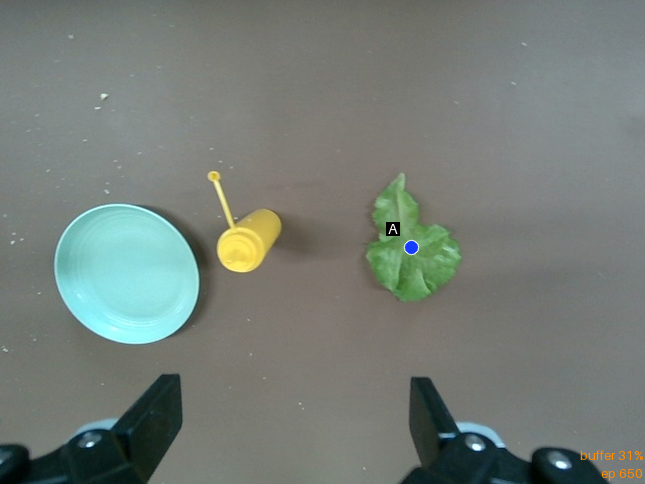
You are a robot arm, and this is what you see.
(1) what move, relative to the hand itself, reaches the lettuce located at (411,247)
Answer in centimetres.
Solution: 13.0cm right; 1.3cm up; 36.2cm forward
